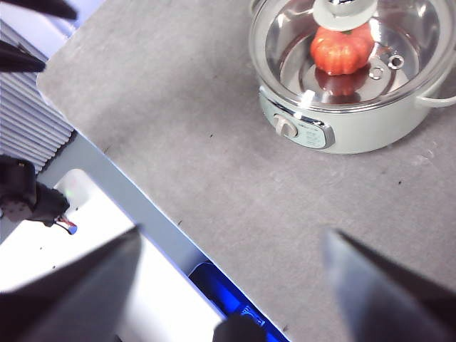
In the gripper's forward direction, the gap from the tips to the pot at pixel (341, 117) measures 0.246 metres.
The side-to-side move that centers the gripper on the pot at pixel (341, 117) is 0.123 metres to the right.
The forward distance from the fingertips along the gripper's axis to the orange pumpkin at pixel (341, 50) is 0.339 metres.
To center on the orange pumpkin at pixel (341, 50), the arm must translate right.
